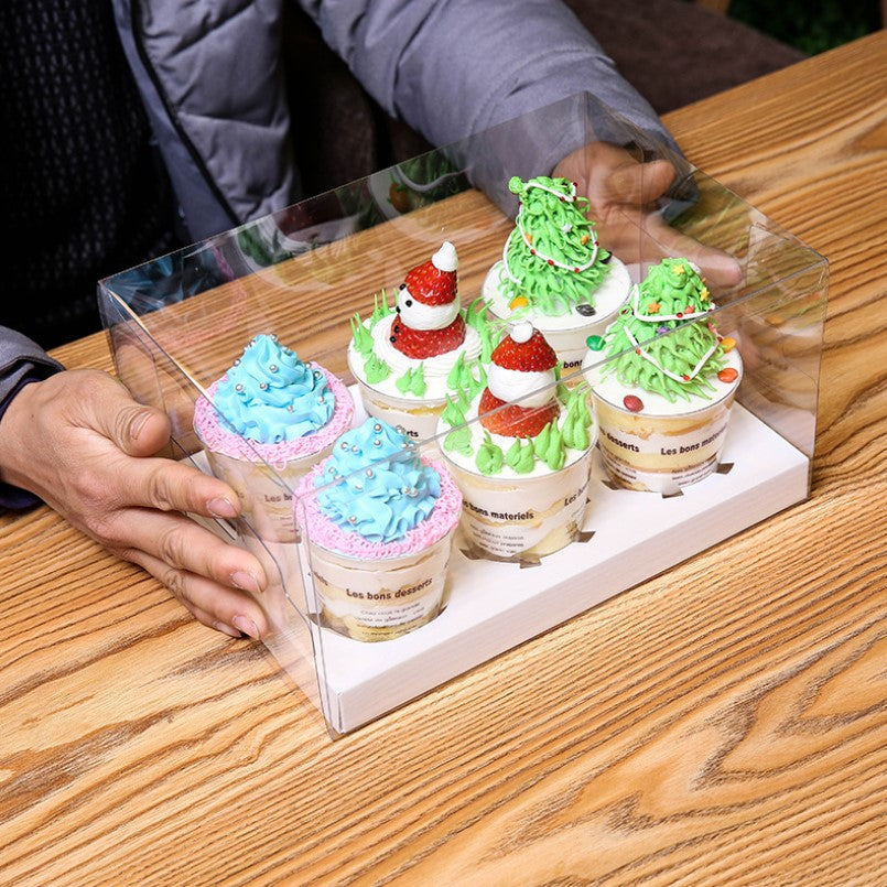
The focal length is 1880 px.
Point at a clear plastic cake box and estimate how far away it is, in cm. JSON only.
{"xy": [369, 260], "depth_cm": 90.3}
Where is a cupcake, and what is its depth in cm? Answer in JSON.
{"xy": [663, 382], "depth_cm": 80.9}
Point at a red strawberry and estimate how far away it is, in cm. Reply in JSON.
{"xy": [515, 417], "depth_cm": 77.4}
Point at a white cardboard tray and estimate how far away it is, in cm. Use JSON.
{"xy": [564, 576], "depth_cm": 79.6}
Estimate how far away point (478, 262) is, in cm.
90.1
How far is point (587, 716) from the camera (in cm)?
76.5
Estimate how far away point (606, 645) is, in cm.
79.4
